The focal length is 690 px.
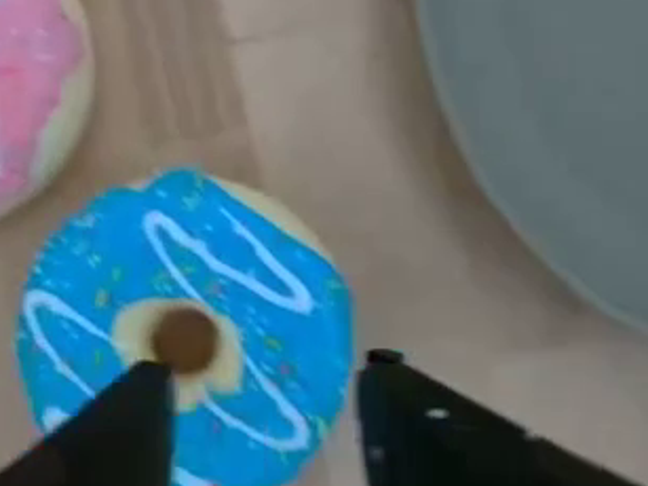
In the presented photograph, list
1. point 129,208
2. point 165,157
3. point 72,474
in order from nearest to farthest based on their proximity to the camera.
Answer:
1. point 72,474
2. point 129,208
3. point 165,157

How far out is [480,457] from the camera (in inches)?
2.89

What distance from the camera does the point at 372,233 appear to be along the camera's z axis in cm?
18.3

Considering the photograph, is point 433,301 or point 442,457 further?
point 433,301

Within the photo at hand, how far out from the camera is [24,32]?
5.70 inches

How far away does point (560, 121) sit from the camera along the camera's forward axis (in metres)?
0.176

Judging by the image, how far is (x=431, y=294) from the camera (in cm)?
18.6

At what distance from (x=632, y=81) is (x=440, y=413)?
129mm

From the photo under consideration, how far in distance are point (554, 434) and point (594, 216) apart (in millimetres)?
60

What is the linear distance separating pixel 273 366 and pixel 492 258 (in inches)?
2.60

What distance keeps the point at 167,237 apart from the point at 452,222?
7.5cm

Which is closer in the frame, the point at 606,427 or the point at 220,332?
the point at 220,332

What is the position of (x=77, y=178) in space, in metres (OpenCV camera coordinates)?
(-0.066, -0.017, 0.175)

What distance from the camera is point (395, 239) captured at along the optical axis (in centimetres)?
18.4

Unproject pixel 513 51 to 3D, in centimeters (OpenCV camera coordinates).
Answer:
(4.4, -4.5, 17.4)

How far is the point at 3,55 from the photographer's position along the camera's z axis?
0.472 ft

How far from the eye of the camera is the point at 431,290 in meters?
0.186

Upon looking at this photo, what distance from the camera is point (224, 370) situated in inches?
6.19

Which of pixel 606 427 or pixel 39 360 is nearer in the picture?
pixel 39 360

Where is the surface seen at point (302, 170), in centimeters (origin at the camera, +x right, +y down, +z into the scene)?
(-0.6, -1.9, 18.0)

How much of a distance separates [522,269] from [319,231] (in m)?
0.053

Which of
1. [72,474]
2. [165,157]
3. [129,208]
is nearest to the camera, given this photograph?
[72,474]

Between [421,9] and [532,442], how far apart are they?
0.374 feet
